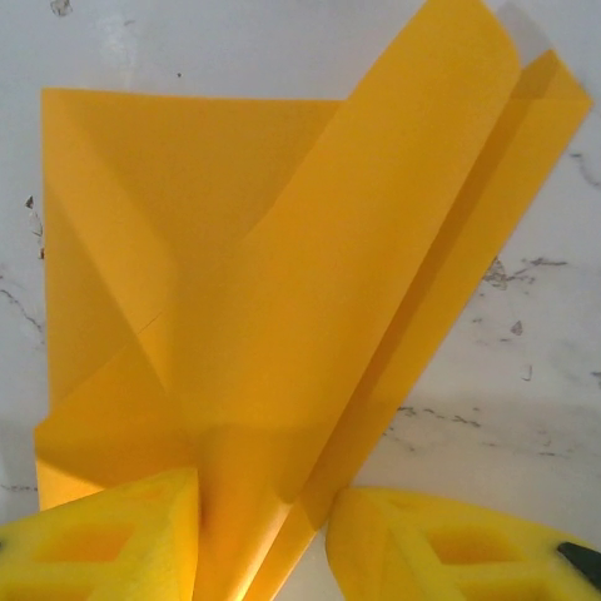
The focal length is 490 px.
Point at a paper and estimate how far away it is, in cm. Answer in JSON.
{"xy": [241, 244], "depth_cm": 8.3}
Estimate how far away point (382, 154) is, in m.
0.075
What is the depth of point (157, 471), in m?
0.094
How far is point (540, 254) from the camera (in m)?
0.075
